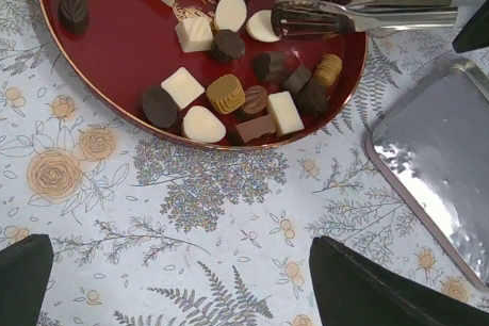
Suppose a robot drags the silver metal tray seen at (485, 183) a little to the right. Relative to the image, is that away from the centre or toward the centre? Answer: away from the centre
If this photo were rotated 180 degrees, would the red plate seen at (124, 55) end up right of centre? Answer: yes
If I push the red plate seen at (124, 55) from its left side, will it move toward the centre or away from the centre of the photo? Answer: toward the centre
